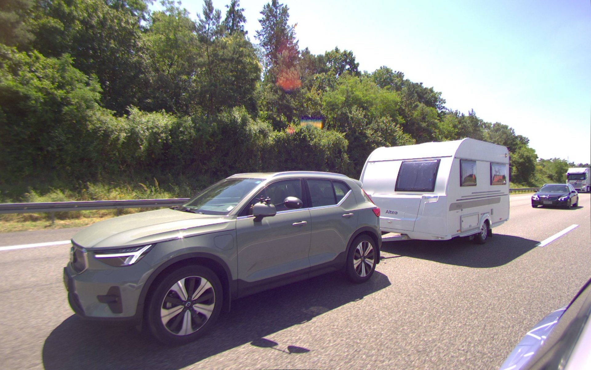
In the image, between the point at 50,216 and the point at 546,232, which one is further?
the point at 50,216

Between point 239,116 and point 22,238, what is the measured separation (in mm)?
13083

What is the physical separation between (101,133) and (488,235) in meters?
16.3

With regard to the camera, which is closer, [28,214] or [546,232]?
[546,232]

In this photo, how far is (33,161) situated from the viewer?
14.1 metres

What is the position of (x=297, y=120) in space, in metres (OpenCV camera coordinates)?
(0.47, -4.68, 24.36)

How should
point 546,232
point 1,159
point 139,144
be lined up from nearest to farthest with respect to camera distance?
point 546,232 < point 1,159 < point 139,144

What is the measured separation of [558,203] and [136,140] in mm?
24417

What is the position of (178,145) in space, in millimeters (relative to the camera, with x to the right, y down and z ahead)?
(-6453, -1988, 17478)

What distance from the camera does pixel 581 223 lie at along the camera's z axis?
1094 centimetres

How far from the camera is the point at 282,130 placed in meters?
22.5

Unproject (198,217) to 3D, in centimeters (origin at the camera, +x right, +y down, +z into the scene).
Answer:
(-105, 39, 343)

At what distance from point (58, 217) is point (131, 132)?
19.0ft

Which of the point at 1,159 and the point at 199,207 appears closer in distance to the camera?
the point at 199,207

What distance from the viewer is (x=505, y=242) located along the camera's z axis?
7610 millimetres

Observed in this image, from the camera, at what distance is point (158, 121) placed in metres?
16.6

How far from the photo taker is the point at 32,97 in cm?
1273

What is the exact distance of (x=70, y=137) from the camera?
14737 mm

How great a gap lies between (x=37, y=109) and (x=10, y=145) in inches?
84.4

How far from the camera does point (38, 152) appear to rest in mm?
13816

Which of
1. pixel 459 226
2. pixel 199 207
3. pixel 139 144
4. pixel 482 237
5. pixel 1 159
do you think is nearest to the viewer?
pixel 199 207

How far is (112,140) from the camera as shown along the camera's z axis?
618 inches

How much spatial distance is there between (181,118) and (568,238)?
18.1m
